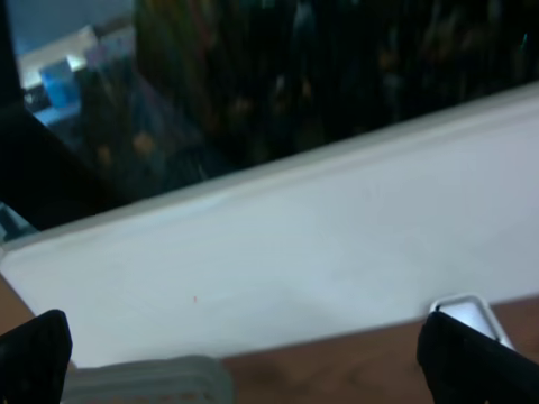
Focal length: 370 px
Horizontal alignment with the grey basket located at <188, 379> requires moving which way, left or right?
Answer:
Left.
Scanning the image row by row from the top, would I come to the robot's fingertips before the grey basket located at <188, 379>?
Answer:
Yes.
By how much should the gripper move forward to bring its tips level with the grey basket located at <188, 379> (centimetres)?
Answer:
22.1 cm.
